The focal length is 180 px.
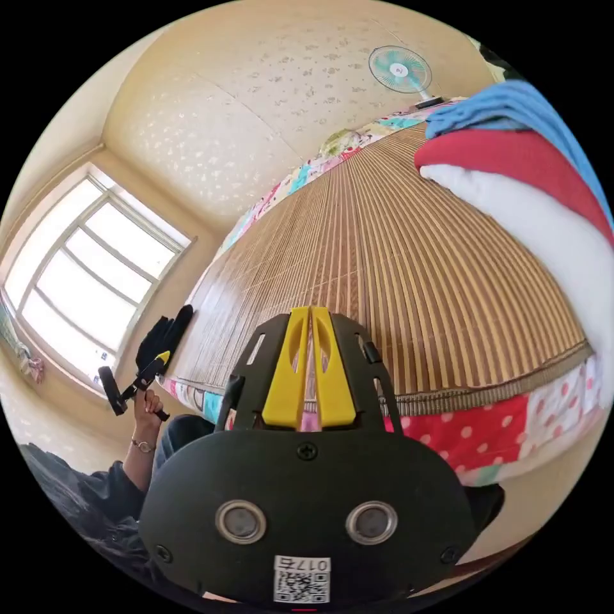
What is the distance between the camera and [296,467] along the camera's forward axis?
4.0cm

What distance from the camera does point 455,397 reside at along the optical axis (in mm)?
82

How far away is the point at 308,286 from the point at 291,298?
0.031m

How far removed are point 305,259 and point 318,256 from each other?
0.099 ft

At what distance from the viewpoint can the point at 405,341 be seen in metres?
0.126

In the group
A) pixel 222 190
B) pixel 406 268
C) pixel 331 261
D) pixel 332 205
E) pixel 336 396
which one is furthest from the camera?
pixel 222 190

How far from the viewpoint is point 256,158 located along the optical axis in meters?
1.076

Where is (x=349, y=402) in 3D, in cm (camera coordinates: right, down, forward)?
(1.7, 3.4, 6.4)

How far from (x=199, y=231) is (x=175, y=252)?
1.119 feet

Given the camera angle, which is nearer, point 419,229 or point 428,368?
point 428,368

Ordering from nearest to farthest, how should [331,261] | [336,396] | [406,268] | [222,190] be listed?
[336,396], [406,268], [331,261], [222,190]

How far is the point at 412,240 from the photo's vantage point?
0.561 ft

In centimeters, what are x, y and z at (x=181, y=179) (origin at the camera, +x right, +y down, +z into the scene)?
(-121.9, -130.5, 118.0)

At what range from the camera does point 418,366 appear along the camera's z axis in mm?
110

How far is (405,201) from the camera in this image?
0.211m

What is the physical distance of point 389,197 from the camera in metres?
0.243

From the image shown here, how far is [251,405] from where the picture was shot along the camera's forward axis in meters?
0.062

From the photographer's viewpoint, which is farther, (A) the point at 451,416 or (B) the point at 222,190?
(B) the point at 222,190

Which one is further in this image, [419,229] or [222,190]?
[222,190]

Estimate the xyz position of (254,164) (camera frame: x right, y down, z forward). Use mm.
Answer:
(-429, -1210, 1118)

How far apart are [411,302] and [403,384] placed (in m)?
0.068

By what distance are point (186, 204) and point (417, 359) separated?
7.237ft

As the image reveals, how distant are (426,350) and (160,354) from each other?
847 millimetres
